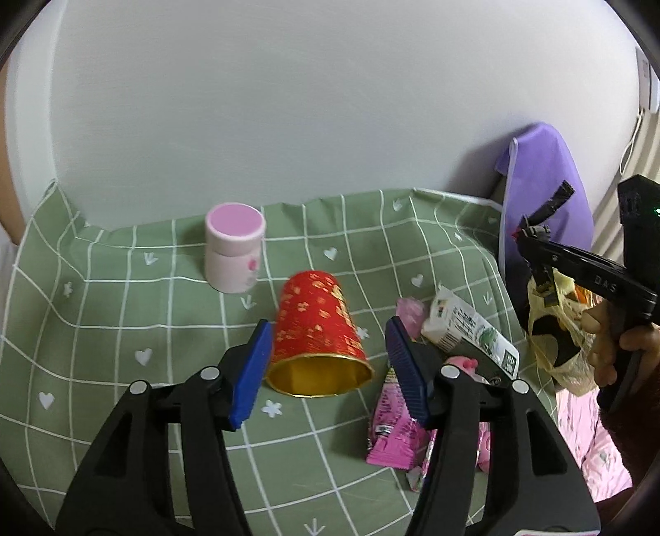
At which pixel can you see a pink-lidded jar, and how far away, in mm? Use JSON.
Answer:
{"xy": [235, 252], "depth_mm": 177}

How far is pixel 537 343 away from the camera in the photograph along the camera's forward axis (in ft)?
0.82

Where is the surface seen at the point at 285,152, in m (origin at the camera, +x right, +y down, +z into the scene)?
(-0.040, -0.105, 0.214)

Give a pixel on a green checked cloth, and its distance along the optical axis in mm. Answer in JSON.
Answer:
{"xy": [124, 322], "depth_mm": 143}

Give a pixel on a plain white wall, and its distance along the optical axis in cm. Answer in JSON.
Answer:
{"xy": [330, 103], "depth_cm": 19.1}

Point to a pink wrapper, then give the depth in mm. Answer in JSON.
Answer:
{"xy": [392, 429], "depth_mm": 137}

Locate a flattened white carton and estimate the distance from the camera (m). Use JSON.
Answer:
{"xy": [470, 330], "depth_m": 0.229}

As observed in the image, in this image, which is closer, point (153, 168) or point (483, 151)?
point (153, 168)

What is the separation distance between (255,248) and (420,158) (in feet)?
0.71

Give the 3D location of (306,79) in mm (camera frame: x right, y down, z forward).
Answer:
(-19, -155, 167)

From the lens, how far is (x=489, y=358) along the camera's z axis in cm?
20.8

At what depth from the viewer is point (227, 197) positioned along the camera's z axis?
0.22 meters

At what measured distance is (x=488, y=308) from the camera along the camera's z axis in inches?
10.62

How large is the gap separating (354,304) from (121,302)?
0.21 metres

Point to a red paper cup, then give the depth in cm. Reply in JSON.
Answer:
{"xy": [318, 330], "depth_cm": 13.2}

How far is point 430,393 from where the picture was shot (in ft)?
0.23

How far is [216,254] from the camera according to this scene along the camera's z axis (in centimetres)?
17.9

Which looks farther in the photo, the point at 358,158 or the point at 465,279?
the point at 465,279

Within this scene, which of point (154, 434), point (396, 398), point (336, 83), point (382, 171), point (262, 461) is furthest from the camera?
point (382, 171)

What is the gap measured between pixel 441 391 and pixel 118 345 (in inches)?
7.89

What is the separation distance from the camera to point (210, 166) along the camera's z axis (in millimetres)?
195

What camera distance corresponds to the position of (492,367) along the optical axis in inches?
8.08

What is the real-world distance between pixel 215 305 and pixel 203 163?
0.12m
